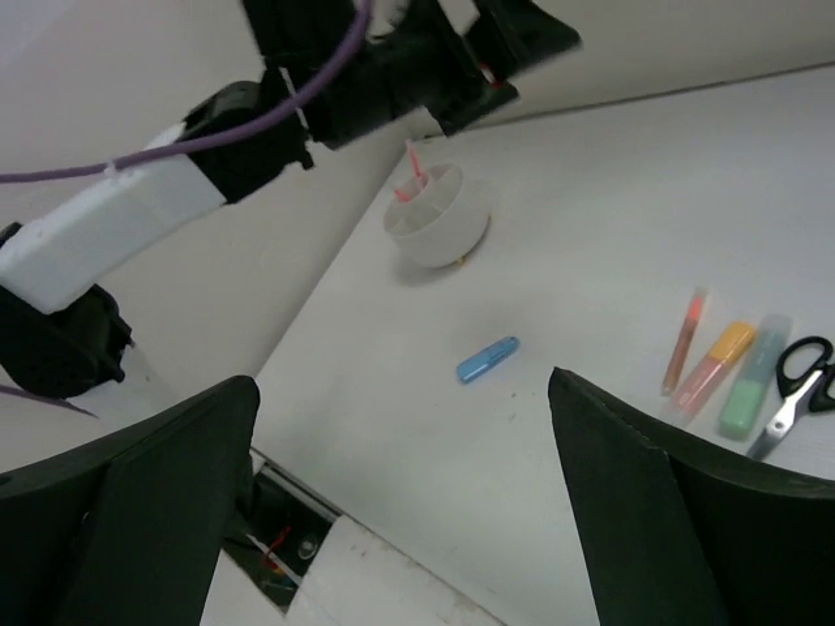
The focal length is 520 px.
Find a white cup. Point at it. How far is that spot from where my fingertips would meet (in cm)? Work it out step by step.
Where the fingertips would meet: at (401, 383), depth ≈ 14.9 cm
White cup: at (436, 227), depth ≈ 71.7 cm
Ahead = object depth − fingertip depth = 71.7 − 14.9 = 56.8 cm
Right of the fingertips ≈ 2.8 cm
Down from the fingertips ≈ -14.3 cm
Distance = √(ahead² + right² + down²) = √(56.8² + 2.8² + (-14.3)²) = 58.6 cm
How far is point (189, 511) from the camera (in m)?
0.106
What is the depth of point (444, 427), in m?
0.620
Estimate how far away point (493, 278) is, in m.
0.718
